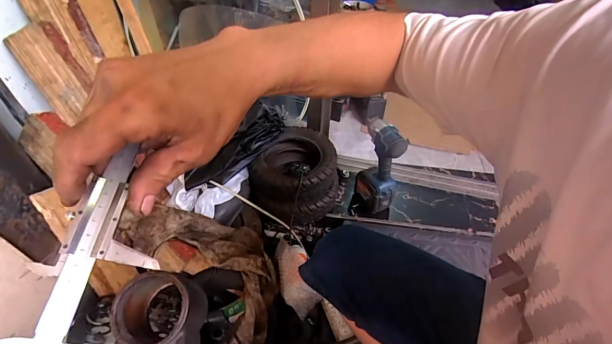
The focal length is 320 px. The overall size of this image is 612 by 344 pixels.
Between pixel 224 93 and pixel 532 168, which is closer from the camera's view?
pixel 224 93

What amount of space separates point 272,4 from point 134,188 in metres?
1.997

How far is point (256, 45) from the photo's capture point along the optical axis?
0.835 feet

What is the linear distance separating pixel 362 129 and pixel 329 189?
1.492 feet

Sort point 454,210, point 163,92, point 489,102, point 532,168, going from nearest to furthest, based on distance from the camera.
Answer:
point 163,92, point 532,168, point 489,102, point 454,210

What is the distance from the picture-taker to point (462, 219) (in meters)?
0.981

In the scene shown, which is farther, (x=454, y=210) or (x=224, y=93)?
(x=454, y=210)

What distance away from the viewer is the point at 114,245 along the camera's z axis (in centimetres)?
21.7

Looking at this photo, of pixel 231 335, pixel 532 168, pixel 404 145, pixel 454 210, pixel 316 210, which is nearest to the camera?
pixel 532 168

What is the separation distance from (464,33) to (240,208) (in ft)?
2.311

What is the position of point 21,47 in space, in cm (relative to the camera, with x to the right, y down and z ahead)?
(-61.6, -27.0, 69.5)

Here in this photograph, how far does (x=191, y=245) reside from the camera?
74.7cm

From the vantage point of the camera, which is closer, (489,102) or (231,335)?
(489,102)

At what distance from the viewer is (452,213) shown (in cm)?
99.6

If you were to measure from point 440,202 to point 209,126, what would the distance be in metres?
0.953

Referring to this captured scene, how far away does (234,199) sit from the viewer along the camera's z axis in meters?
0.858

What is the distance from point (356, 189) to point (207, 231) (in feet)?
1.514

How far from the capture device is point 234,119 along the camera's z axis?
240mm

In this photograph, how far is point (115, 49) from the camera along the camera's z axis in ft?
3.143

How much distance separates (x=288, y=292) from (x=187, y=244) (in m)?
0.264

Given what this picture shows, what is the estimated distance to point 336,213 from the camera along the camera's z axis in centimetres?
97.7

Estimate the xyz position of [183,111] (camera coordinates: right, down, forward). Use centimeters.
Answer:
(-8.0, -3.9, 20.8)

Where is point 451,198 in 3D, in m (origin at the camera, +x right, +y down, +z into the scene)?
(0.475, 0.087, 1.035)
